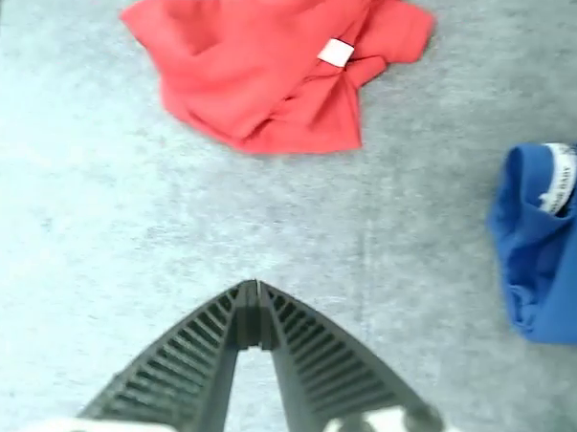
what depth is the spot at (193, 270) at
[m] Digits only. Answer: 0.326
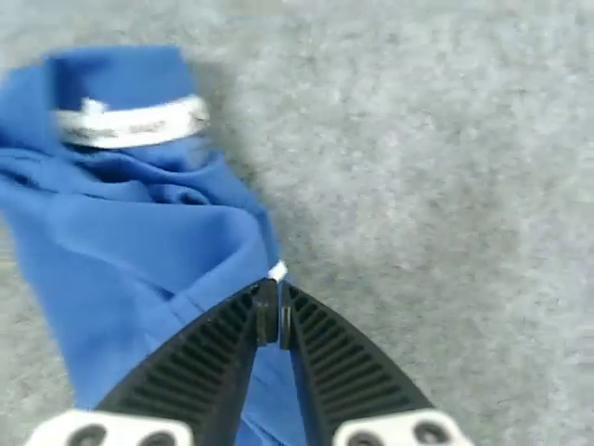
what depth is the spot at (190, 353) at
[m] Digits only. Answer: 0.097
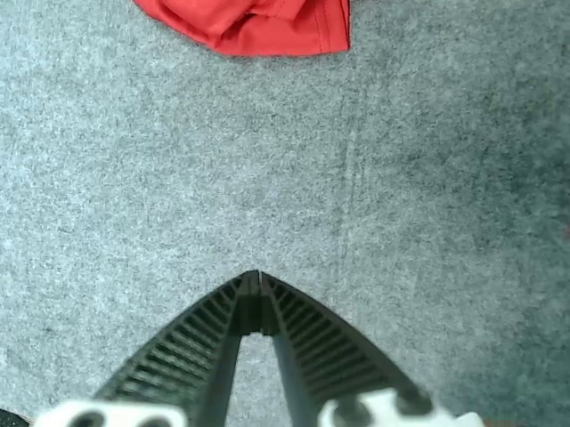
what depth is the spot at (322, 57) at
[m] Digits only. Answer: 0.259
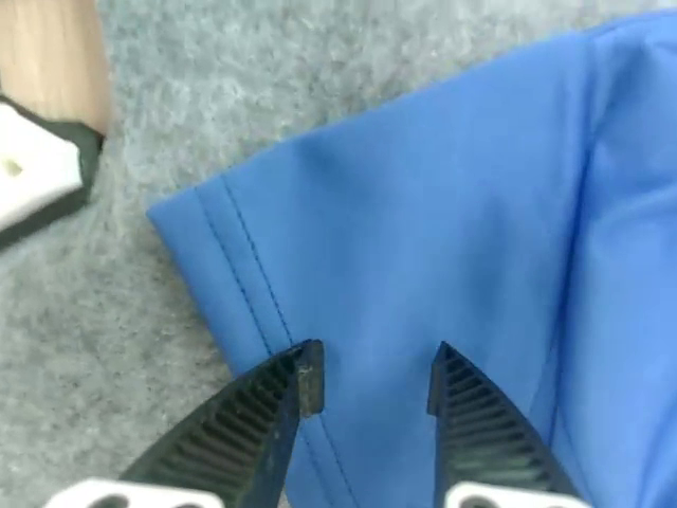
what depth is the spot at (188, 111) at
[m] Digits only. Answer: 0.105
